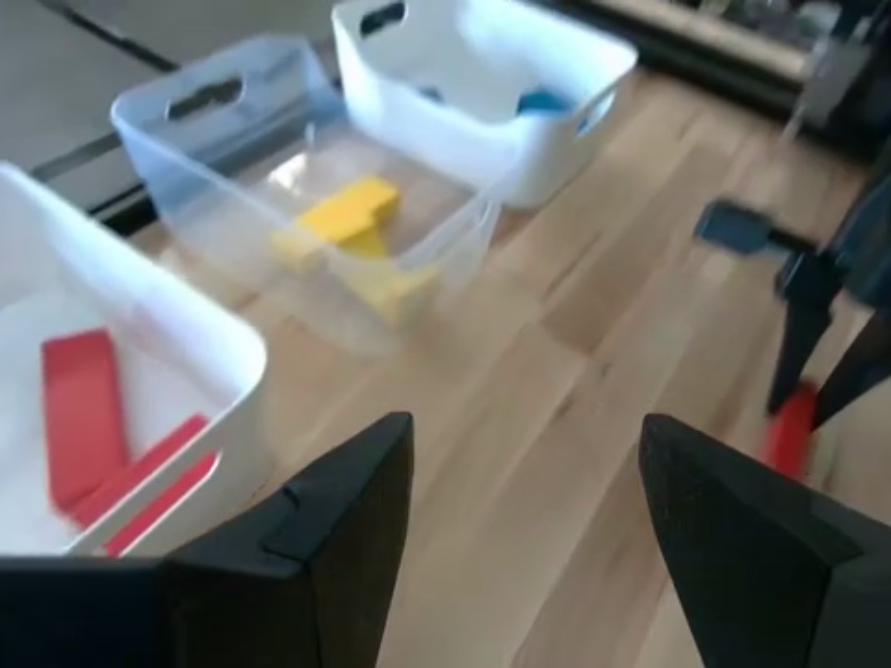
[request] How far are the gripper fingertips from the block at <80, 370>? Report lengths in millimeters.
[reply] 270 mm
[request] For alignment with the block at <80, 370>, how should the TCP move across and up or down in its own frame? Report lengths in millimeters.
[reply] left 204 mm and down 56 mm
